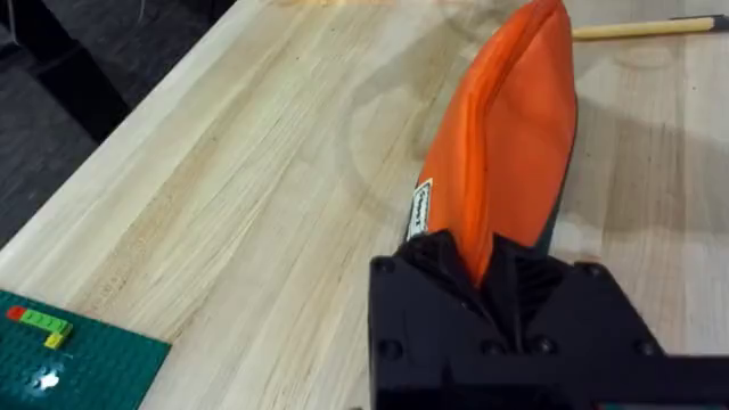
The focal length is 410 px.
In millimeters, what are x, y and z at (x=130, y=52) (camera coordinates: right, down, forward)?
(-1141, -773, 2049)

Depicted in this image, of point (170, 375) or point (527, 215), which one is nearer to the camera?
point (527, 215)

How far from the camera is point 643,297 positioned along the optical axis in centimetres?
24.2

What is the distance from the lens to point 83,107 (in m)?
1.185

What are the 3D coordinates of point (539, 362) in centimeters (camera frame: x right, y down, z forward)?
(4.5, 3.9, 10.5)

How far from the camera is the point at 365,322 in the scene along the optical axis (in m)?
0.253

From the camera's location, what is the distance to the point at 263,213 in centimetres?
30.8

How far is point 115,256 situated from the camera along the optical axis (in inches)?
11.88

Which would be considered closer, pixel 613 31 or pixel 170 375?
pixel 170 375

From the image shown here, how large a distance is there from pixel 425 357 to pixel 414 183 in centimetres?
20.1

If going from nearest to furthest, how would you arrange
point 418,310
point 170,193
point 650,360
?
point 650,360 → point 418,310 → point 170,193

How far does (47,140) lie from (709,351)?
7.249 feet

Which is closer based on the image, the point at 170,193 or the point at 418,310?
the point at 418,310

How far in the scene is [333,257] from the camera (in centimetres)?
28.0

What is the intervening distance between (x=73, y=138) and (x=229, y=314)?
1.923 metres

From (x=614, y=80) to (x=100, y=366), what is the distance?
0.429 m

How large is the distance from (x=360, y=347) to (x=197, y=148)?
22.2 cm

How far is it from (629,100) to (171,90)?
15.95 inches

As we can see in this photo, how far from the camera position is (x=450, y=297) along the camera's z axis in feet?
0.452

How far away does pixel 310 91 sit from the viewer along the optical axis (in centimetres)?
37.8

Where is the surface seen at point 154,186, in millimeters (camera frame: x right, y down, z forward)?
(-168, -19, 336)

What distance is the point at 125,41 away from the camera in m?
2.105

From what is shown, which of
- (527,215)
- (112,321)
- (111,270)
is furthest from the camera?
(111,270)
